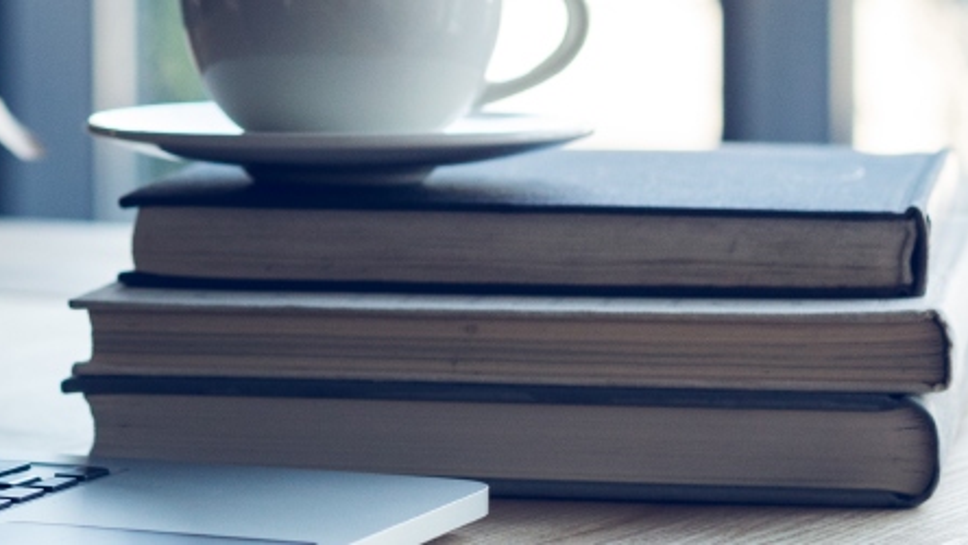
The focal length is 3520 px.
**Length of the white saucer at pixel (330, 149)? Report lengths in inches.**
Physically, the white saucer at pixel (330, 149) is about 5.4 inches in length.

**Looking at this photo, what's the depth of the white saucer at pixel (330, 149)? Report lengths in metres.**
The white saucer at pixel (330, 149) sits 0.965 metres from the camera.

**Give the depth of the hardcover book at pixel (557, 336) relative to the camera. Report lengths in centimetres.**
The hardcover book at pixel (557, 336) lies at roughly 90.9 centimetres from the camera.

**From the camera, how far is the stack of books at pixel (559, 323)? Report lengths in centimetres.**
Looking through the camera, the stack of books at pixel (559, 323) is about 90.6 centimetres away.

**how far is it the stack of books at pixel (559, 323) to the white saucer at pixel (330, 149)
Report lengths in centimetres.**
In the real scene, the stack of books at pixel (559, 323) and the white saucer at pixel (330, 149) are separated by 9.3 centimetres, point to point.

